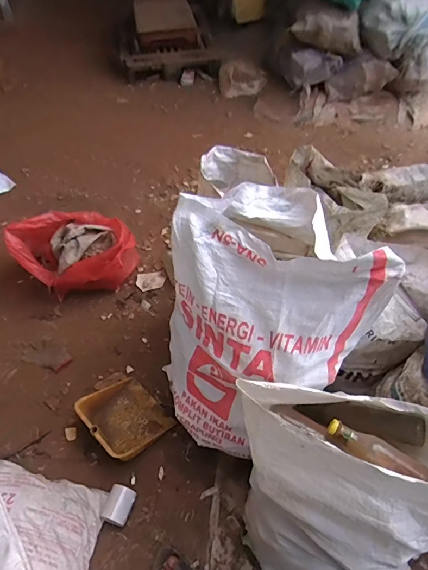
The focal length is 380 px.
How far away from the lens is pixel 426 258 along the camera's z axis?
1125 millimetres

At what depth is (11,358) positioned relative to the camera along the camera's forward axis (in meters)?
1.628

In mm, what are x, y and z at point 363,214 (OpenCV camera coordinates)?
(475, -224, 1223)

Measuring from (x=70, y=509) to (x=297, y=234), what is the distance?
3.464ft

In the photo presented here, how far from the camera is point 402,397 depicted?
927mm

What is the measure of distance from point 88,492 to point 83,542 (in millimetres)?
145

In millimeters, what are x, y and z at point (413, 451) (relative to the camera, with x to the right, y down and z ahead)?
(433, 362, 833)

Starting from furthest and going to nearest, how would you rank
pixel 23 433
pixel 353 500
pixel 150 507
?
pixel 23 433 → pixel 150 507 → pixel 353 500

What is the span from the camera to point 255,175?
1.344 m

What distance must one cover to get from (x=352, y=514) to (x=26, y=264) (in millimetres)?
1518

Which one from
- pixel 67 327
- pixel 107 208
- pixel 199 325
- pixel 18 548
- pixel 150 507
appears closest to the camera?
pixel 199 325

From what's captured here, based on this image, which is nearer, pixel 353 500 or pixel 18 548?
pixel 353 500

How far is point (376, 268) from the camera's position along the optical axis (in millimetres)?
747

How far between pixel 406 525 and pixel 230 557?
0.689m

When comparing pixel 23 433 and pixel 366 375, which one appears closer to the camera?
pixel 366 375

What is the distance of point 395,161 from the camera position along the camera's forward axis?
2.534 meters

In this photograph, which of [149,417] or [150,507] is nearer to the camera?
[150,507]

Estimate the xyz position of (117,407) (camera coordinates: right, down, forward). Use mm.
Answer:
(-377, 476, 1492)

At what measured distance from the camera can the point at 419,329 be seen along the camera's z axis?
0.954 m

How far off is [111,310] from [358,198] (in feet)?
3.793

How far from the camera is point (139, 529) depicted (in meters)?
1.225

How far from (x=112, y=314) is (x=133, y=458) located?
2.160 ft

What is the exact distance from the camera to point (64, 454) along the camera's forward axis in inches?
53.84
